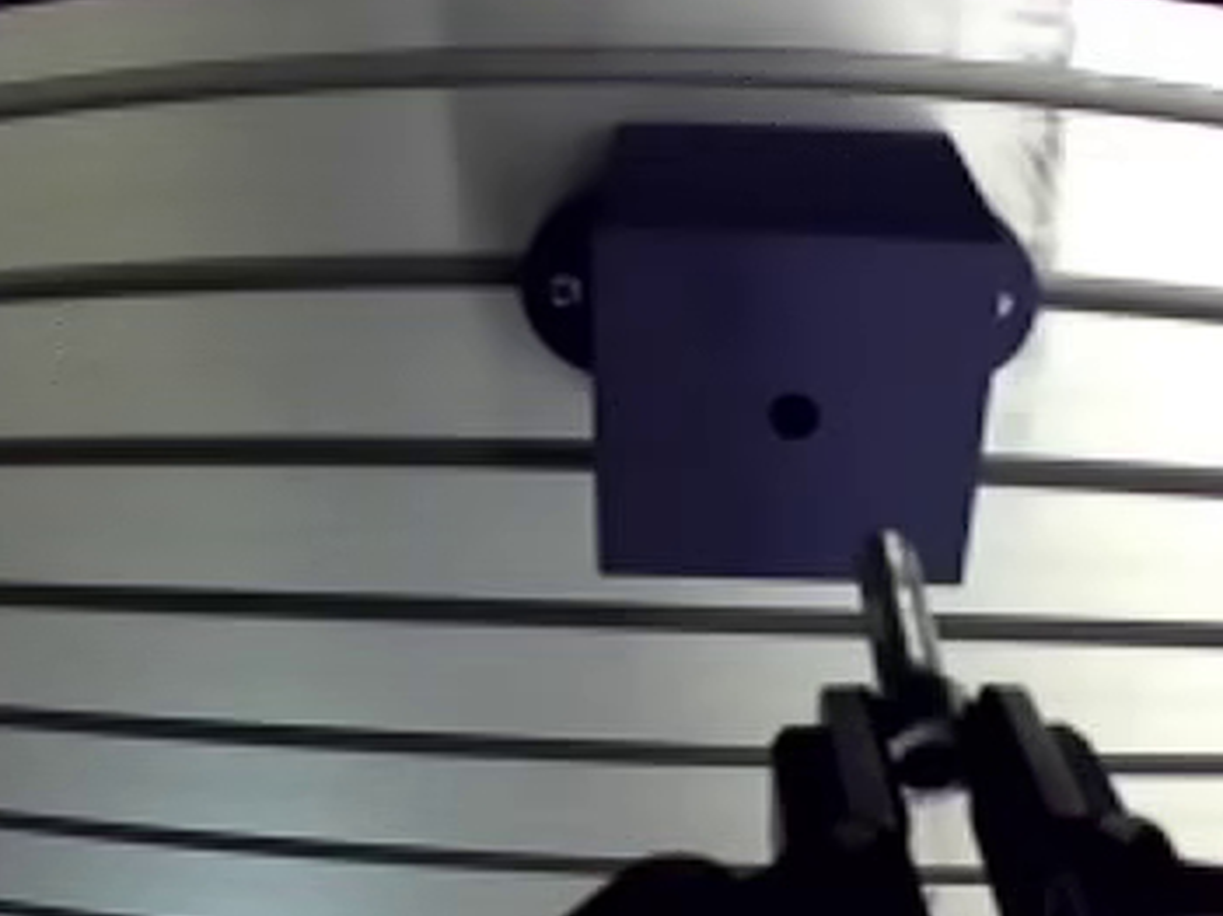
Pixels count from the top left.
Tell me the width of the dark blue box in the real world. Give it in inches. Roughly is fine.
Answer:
The dark blue box has a width of 3 inches.
